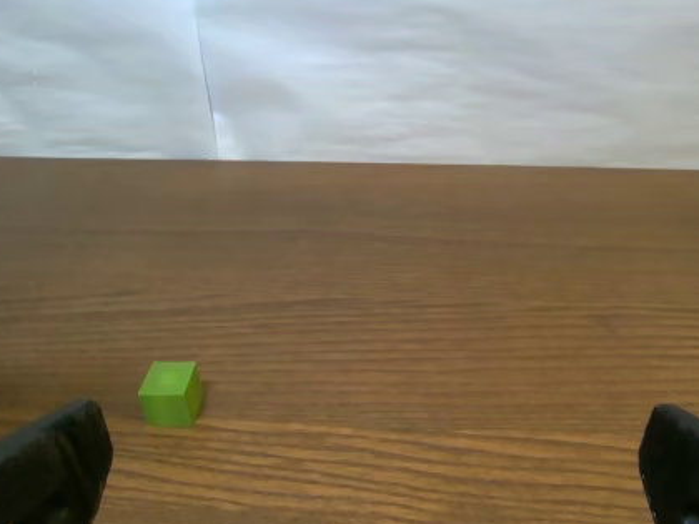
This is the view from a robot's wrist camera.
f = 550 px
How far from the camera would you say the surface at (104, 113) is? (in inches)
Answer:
25.4 inches
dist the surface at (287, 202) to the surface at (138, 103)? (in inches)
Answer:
8.9 inches
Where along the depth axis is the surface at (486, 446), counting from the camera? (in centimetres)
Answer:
29.9 centimetres
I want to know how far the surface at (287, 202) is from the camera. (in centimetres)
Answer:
56.0 centimetres
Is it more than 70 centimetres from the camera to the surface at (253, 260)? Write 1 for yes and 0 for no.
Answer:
0
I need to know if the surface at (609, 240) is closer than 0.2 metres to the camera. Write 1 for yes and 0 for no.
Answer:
0
